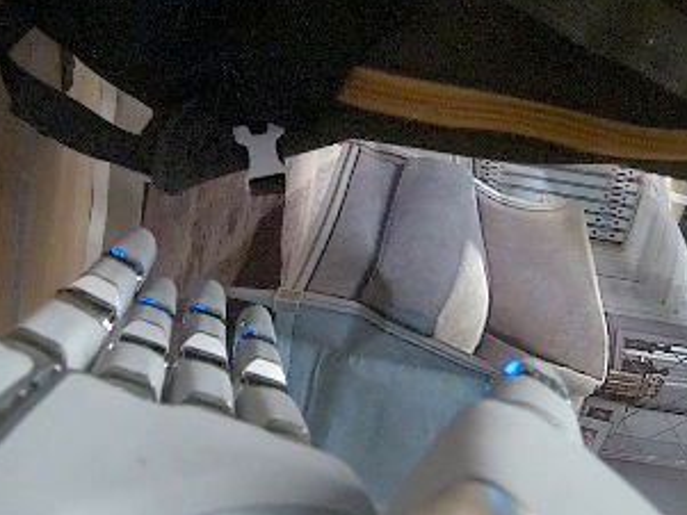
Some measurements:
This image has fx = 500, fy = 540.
Query: Which object lies further away from the lens, point (87, 201) or point (601, 447)? Answer in JSON.
Result: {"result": "point (601, 447)"}
Query: Could you estimate how far point (672, 274) is from the camera (millimetres)? Answer in JSON.
Result: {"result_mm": 635}
Query: How far back from the lens is point (473, 354) (millimetres)? Answer in JSON.
Result: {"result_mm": 583}
Query: Length of the straight line joining point (473, 354) and point (601, 447) (millimetres)? Answer in JSON.
Result: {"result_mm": 229}
